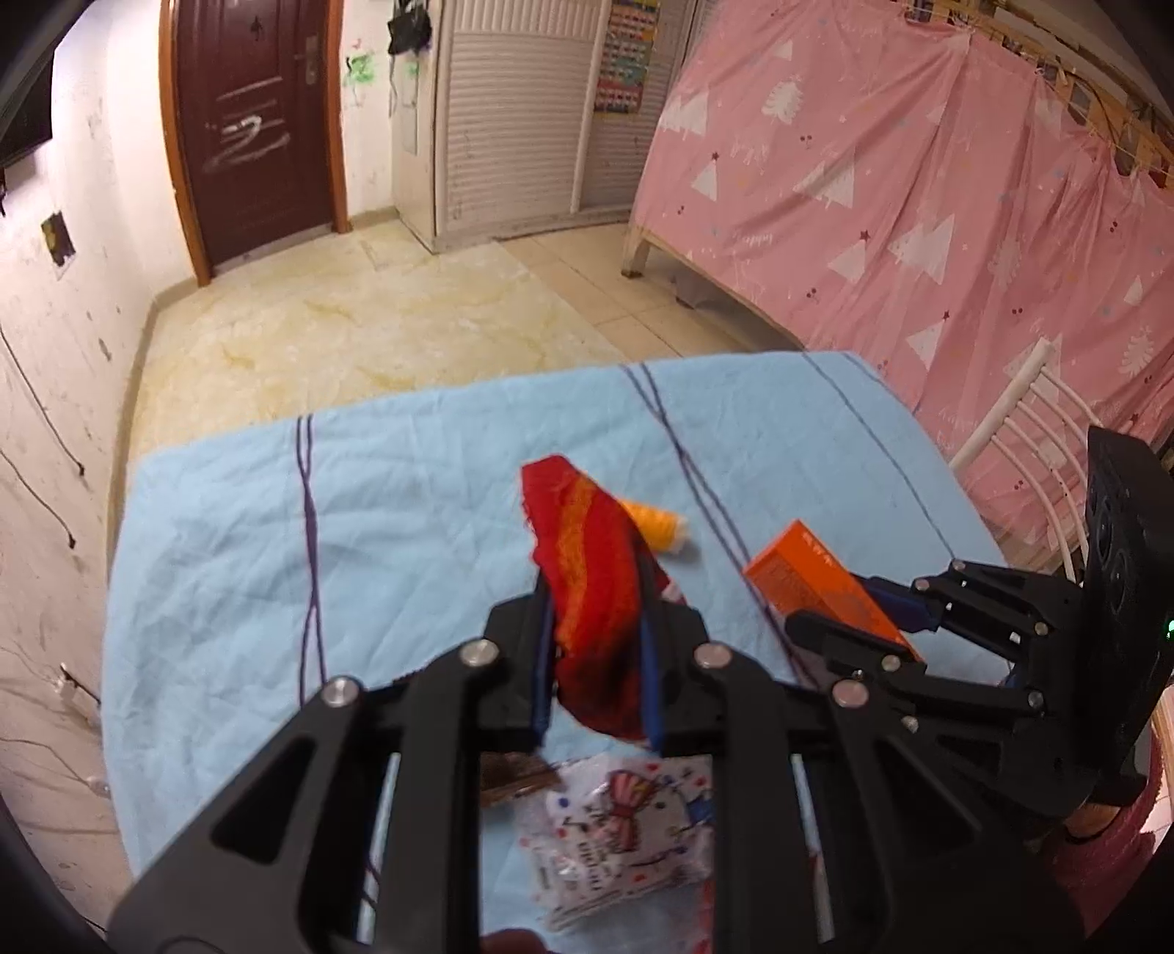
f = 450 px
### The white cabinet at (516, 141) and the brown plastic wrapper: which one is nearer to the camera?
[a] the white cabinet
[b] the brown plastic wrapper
[b] the brown plastic wrapper

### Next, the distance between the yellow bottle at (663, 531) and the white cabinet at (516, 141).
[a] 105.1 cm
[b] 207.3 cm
[b] 207.3 cm

